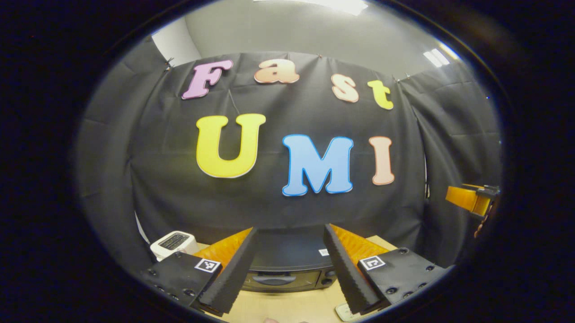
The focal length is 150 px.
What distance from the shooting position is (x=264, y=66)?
688 millimetres

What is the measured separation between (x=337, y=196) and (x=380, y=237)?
1.496ft

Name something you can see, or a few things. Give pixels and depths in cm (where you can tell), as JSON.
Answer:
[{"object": "black electric oven", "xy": [288, 264], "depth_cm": 31.4}, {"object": "white toaster", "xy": [174, 243]}]

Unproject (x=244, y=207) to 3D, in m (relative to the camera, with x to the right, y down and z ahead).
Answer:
(-0.198, 0.226, 0.613)

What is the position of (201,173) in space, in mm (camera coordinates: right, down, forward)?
(-401, 49, 585)

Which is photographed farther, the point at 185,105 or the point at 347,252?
the point at 185,105

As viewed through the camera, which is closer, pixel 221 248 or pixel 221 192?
pixel 221 248

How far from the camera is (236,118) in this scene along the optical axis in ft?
2.123

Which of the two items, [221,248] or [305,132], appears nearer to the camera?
[221,248]

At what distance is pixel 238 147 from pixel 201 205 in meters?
0.369

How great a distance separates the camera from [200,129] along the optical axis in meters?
0.605

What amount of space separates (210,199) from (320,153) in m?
0.581

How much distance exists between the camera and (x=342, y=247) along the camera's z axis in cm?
9.2

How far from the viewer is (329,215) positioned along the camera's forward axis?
660 millimetres

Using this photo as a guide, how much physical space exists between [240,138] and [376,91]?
921mm

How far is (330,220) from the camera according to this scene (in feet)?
2.160

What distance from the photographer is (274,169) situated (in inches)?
25.19

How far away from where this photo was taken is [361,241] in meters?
0.097
